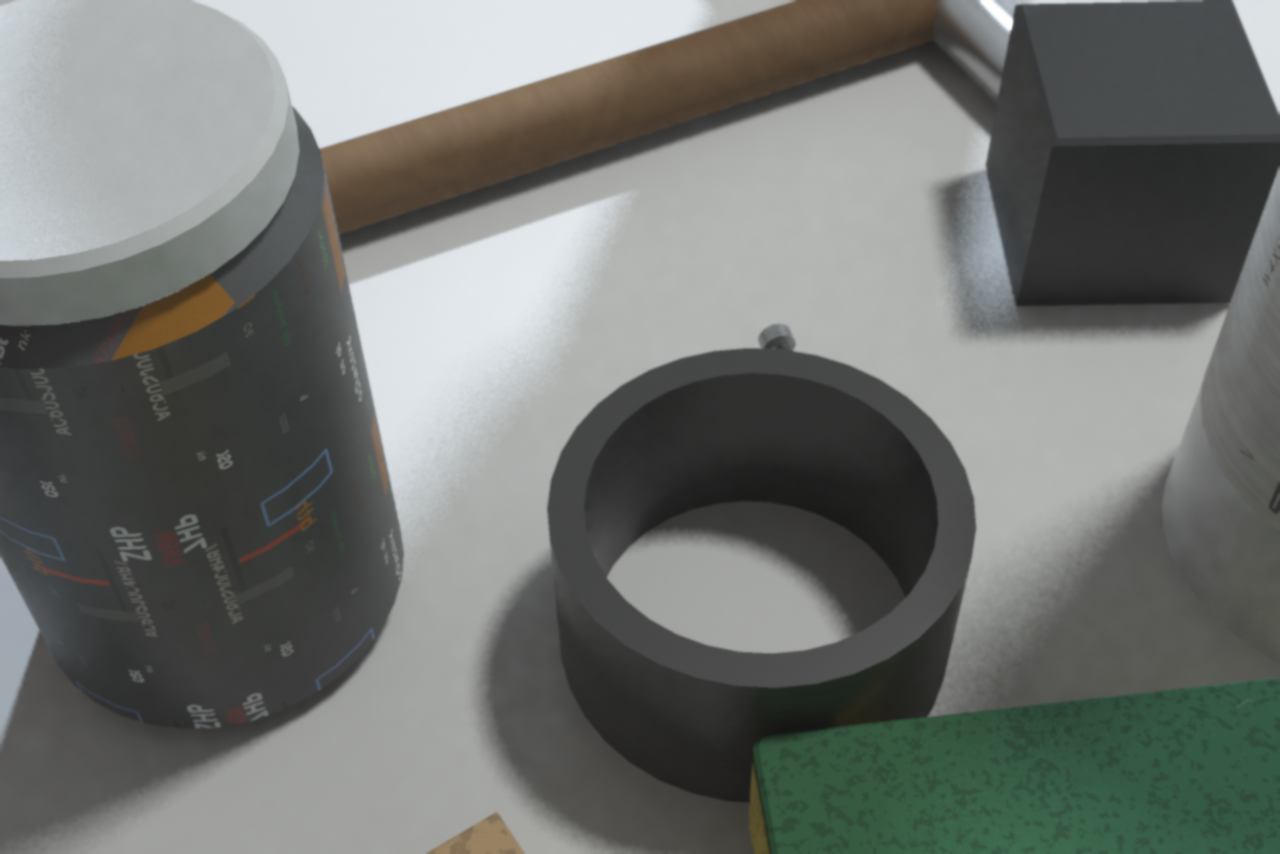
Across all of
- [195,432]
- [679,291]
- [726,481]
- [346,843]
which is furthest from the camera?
[679,291]

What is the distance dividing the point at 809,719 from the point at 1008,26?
0.842 ft

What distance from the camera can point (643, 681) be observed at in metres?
0.34

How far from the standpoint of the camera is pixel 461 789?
0.36 meters

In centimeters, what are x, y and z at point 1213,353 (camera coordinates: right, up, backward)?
(13.2, 1.7, -37.7)

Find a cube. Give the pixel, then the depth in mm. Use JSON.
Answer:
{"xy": [1130, 152], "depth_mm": 414}

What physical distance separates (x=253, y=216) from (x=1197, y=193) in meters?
0.25

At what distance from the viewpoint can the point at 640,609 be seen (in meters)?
0.39

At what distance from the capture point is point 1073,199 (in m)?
0.43

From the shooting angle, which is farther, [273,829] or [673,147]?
[673,147]

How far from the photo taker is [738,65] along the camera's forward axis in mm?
498

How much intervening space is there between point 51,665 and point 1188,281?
0.31 metres

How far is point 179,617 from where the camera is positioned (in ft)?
1.10

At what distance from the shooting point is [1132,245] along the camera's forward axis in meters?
0.44

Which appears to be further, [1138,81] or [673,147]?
[673,147]

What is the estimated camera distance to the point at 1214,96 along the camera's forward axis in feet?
1.38

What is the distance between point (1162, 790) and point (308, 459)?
18.1 cm

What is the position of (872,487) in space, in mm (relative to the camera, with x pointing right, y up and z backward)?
(55, -14, -389)
